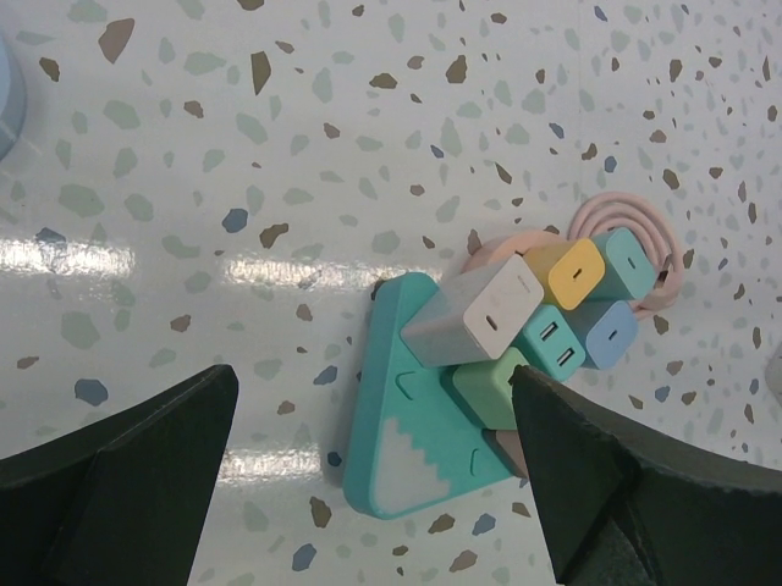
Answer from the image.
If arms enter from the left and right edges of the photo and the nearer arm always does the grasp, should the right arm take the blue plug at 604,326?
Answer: yes
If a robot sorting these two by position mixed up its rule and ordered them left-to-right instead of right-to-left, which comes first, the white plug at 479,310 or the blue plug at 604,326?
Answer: the white plug
